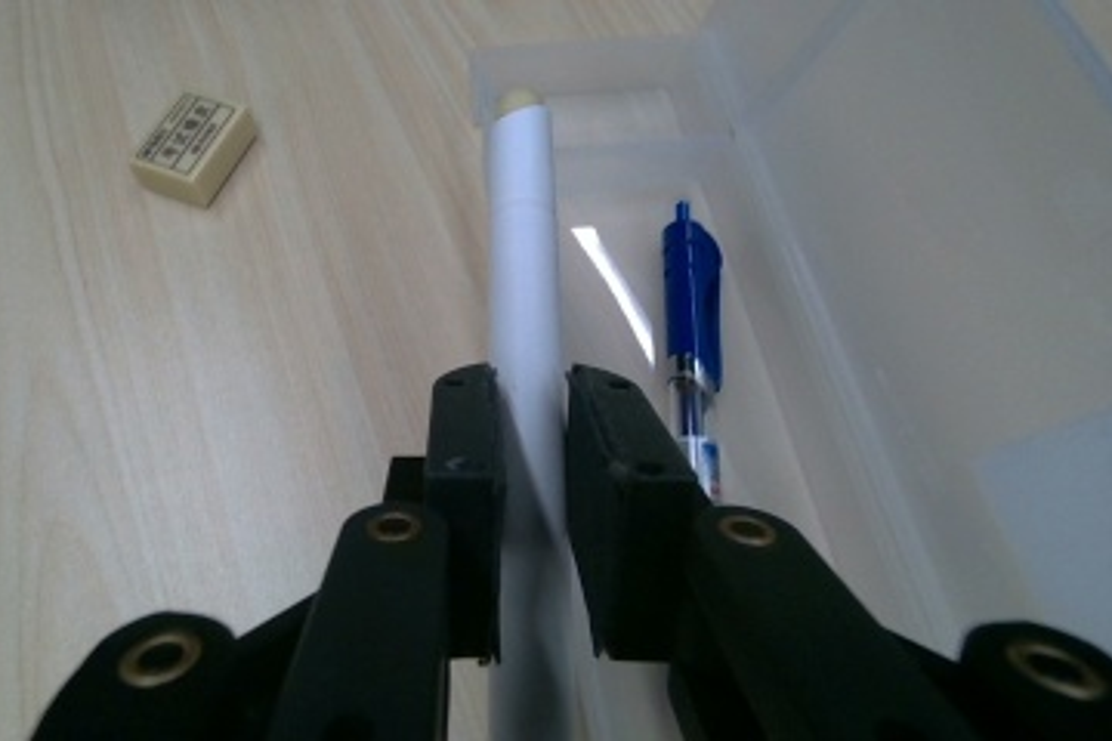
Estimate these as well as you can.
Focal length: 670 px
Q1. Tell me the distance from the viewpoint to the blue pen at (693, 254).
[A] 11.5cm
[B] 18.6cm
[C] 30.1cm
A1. [B] 18.6cm

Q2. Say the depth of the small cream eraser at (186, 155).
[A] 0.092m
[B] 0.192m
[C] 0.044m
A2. [B] 0.192m

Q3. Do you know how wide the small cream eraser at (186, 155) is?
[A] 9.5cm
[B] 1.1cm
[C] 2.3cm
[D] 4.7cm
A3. [C] 2.3cm

